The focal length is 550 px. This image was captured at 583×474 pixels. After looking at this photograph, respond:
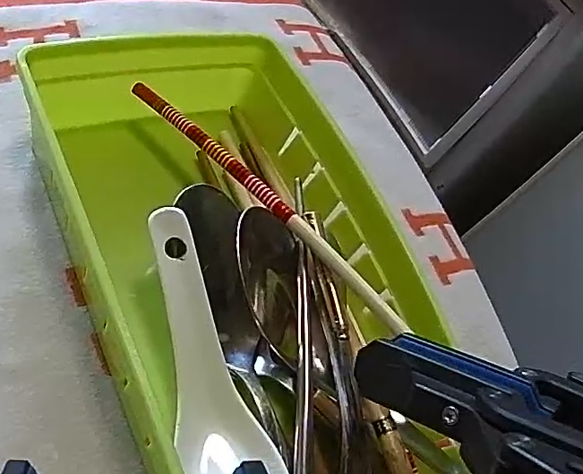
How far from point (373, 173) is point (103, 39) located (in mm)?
157

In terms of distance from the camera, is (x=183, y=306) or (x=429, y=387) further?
(x=183, y=306)

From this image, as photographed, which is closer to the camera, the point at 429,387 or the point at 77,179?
the point at 429,387

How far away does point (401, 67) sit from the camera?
726mm

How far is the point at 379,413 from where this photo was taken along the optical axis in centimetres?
18.7

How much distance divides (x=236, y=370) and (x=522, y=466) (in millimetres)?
112

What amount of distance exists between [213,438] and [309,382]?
0.127 ft

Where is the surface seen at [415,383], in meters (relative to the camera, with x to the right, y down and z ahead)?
(0.036, 0.039, 0.149)

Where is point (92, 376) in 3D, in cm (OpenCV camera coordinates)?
(-6.8, 4.8, 17.7)

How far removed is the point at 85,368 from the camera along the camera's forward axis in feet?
0.58

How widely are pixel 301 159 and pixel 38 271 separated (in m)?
0.12

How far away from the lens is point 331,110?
0.32m

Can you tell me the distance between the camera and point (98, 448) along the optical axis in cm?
16.5

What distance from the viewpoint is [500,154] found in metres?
0.67

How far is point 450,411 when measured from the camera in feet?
0.45

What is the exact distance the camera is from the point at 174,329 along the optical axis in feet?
0.57

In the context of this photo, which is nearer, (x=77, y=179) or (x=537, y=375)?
(x=537, y=375)
